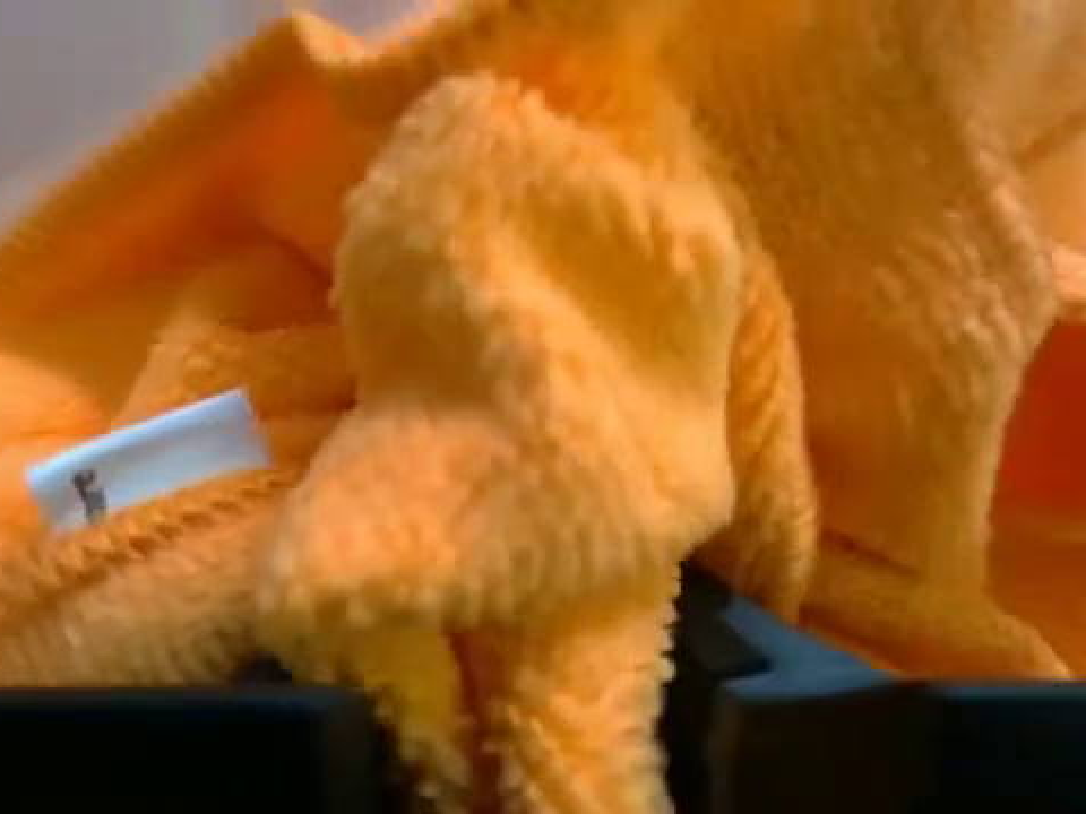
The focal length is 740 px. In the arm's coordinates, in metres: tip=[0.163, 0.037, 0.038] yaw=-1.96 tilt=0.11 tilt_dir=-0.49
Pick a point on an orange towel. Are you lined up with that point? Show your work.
Orange towel: pixel (621, 295)
Spot straight below the gripper: (522, 532)
Offset right in the image ≈ 0.006 m
Offset up in the image ≈ 0.038 m
Image right, in the arm's axes = (cos(yaw), sin(yaw)) = (cos(-1.96), sin(-1.96)) = (-0.379, -0.925)
Image up, in the arm's axes = (-sin(yaw), cos(yaw)) = (0.925, -0.379)
Move = offset right × image right + offset up × image up = 0.006 × (-0.379, -0.925) + 0.038 × (0.925, -0.379) = (0.033, -0.020) m
Target = tip + move = (0.163, 0.037) + (0.033, -0.020) = (0.196, 0.017) m
Distance to move = √(0.033² + (-0.020)²) = 0.039 m
Lined up (within 0.02 m)? 0.039 ≥ 0.02, so no
